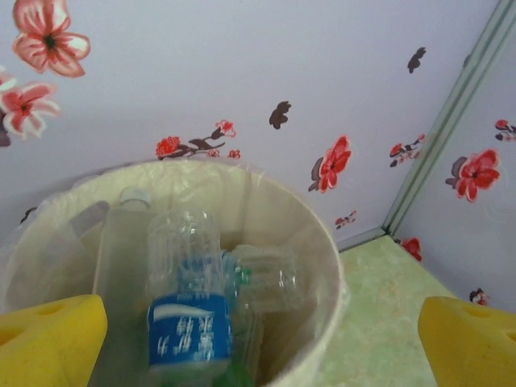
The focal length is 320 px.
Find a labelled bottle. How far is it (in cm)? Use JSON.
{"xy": [189, 318], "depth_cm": 22.1}
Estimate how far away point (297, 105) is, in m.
0.457
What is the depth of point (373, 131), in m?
0.582
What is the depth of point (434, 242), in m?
0.756
